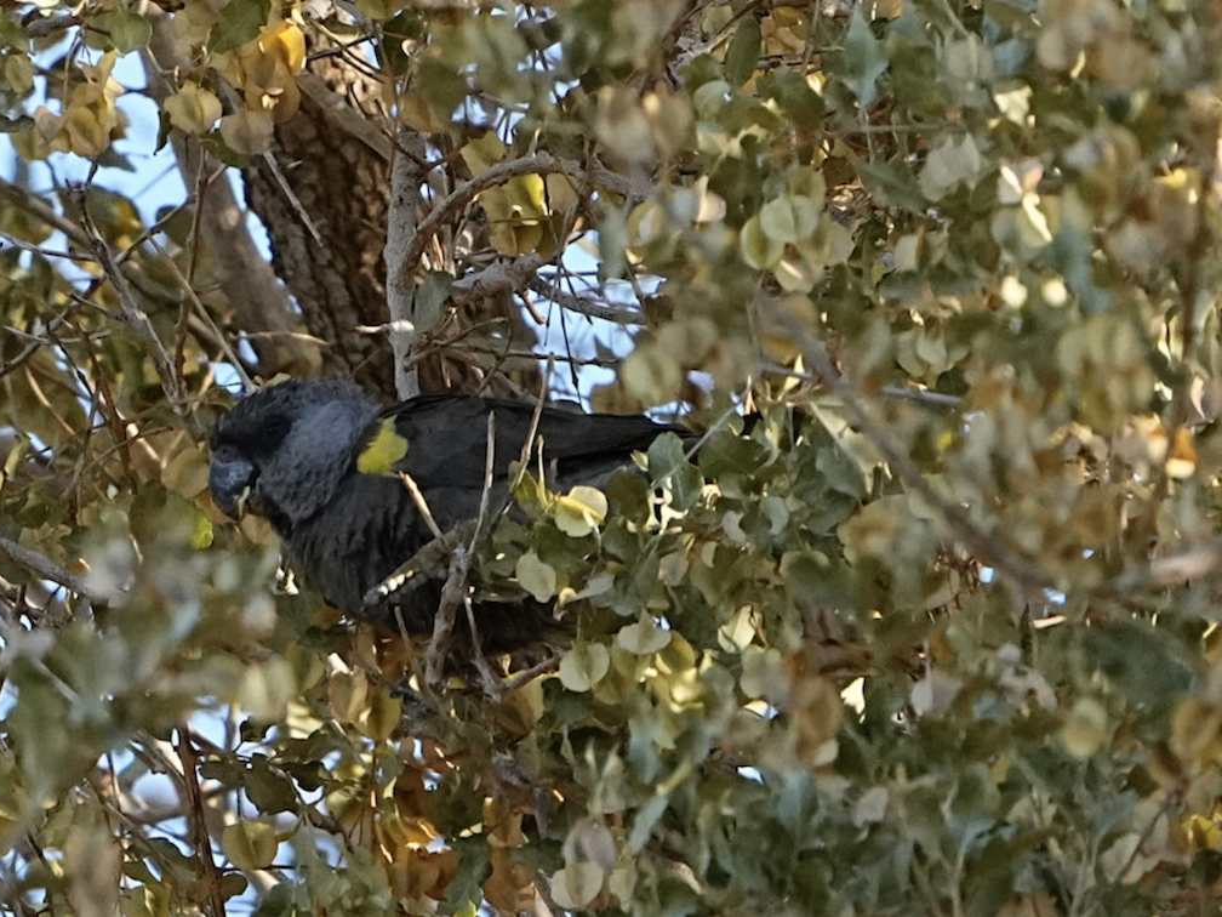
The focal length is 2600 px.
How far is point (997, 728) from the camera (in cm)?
79.8
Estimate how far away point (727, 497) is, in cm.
88.3
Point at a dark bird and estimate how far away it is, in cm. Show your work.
Position in the image: (369, 496)
Edges: (211, 488), (686, 436)
Size in the image = √((686 - 211)² + (488 - 436)²) = 478 px
Real size ≈ 21.5 cm
Distance = focal length · real size / size in the image = 2600 · 21.5 / 478 = 116.9 cm
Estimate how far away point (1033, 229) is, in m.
0.786
